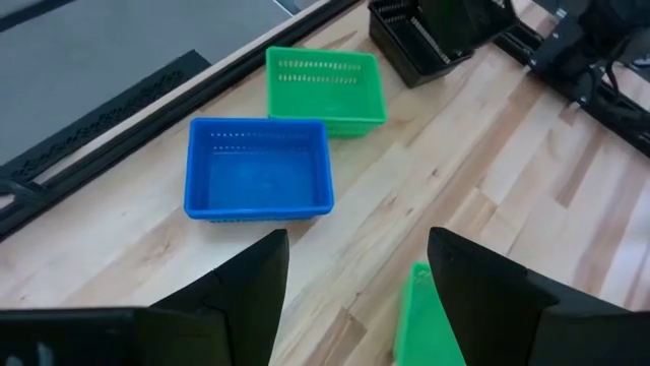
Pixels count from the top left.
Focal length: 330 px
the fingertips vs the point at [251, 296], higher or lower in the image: higher
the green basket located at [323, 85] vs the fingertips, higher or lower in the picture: higher
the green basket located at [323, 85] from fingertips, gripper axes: left: 2 centimeters, then up: 3 centimeters, then forward: 43 centimeters
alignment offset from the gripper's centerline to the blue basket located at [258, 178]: left: 10 centimeters, then down: 8 centimeters
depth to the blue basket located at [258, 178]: 42 centimeters
